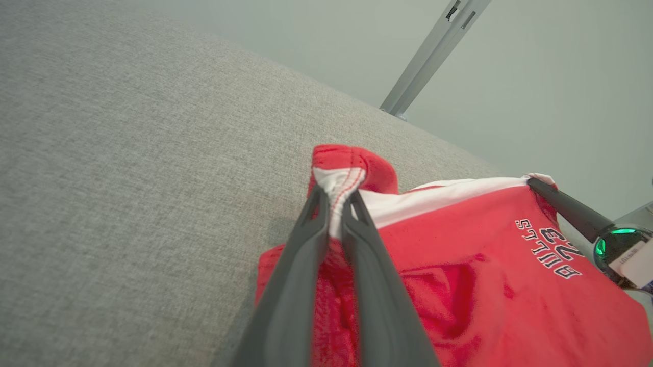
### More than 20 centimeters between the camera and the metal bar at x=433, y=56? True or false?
true

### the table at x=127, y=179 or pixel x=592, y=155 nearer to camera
It's the table at x=127, y=179.

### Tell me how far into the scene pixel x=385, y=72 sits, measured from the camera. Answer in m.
It's 0.538 meters away.

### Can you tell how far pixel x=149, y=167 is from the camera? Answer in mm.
Maybe 116 millimeters.

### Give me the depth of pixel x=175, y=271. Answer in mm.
Looks like 94 millimeters.

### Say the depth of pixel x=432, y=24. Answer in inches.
It's about 18.7 inches away.

